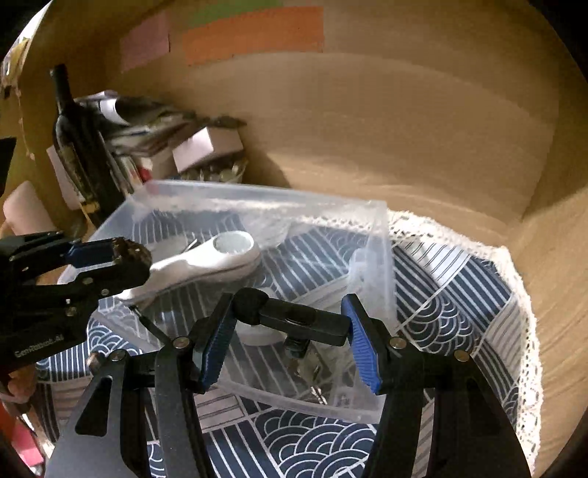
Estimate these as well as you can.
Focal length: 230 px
Q: Tell me the distance from the camera to the spot at (272, 61).
A: 8.2 inches
Q: Which of the spot at (285, 406) and the spot at (133, 209) is the camera farther from?
A: the spot at (133, 209)
Q: Range to the spot at (364, 85)?
A: 7.7 inches
Q: How far is the blue patterned cloth at (459, 294) beyond the spot at (218, 424) as seen from the camera?
A: 2.6 inches
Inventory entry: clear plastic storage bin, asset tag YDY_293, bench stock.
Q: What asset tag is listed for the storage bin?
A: The listed asset tag is YDY_293.
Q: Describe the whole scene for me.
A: A clear plastic bin holding a white handled object and some smaller items sits on a blue and white patterned cloth with a lace edge. Black gripper fingers with blue pads reach in from the bottom, and another black robot arm comes in from the left. Behind the bin are a dark bottle, a cluttered pile of items and a curved tan panel with coloured paper stuck to it.
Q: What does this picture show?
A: Black robot grippers are working around a clear plastic bin with a few items in it, on a table covered with a blue and white patterned cloth.
